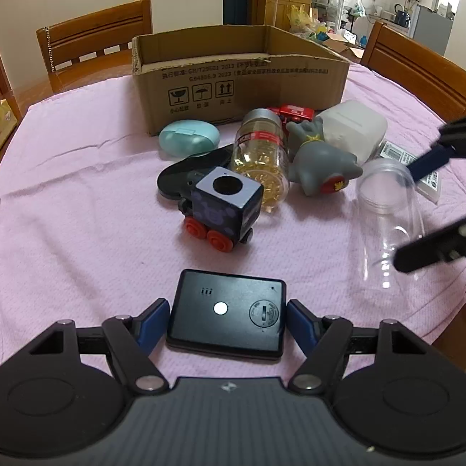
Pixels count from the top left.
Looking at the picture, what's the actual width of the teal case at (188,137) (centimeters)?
5.8 centimeters
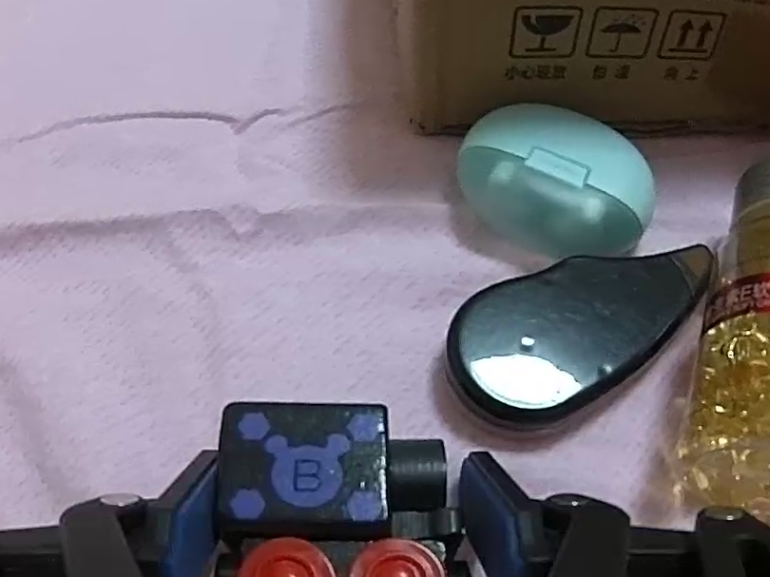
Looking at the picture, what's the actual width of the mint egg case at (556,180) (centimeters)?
5.9 centimeters
